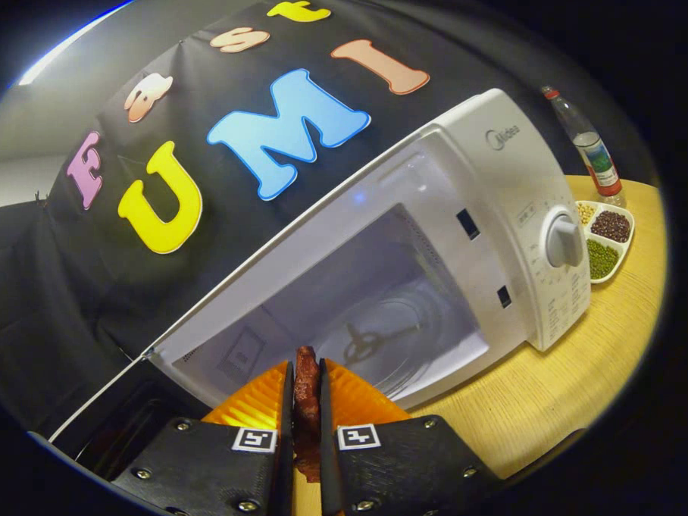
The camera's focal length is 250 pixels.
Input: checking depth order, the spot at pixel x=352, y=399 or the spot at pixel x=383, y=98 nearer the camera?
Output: The spot at pixel x=352, y=399.
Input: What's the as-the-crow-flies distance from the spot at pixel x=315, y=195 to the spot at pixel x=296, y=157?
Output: ~11.2 centimetres.
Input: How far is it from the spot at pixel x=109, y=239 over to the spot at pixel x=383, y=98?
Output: ~94.0 centimetres.
